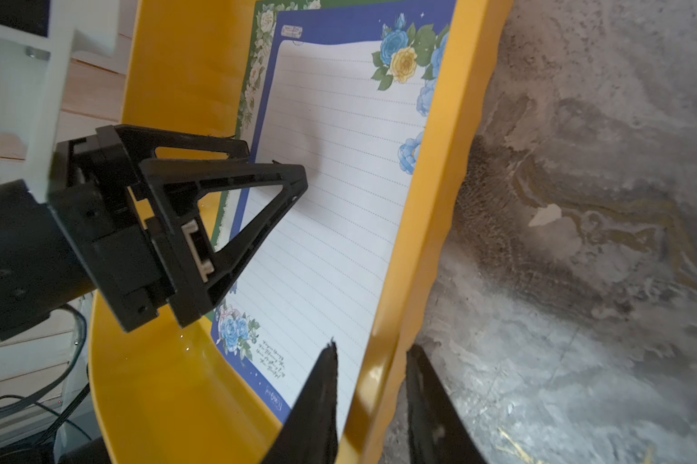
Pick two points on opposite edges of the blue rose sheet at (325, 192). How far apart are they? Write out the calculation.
True size: about 25.0 cm
Edges: (276, 415), (368, 5)
Size in the image = sqrt((368 - 276)^2 + (415 - 5)^2) = 420 px
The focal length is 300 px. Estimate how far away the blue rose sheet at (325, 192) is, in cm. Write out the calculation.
Distance from the camera = focal length * true size / size in the image = 300 * 25.0 / 420 = 17.9 cm
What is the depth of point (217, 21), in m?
0.242
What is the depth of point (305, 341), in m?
0.190
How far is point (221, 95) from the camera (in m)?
0.253
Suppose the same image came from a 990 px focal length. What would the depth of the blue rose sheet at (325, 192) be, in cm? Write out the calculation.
Distance from the camera = focal length * true size / size in the image = 990 * 25.0 / 420 = 58.9 cm
